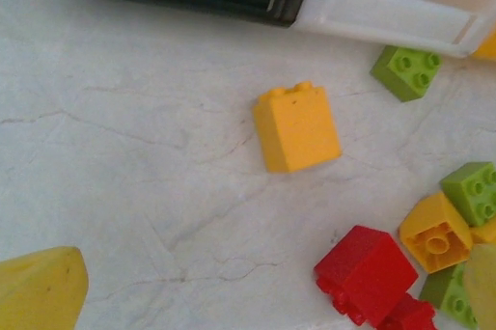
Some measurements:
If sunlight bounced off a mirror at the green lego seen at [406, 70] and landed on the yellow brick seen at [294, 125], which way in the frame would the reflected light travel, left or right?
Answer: left
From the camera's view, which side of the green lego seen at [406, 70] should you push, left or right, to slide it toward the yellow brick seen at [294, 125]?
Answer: right
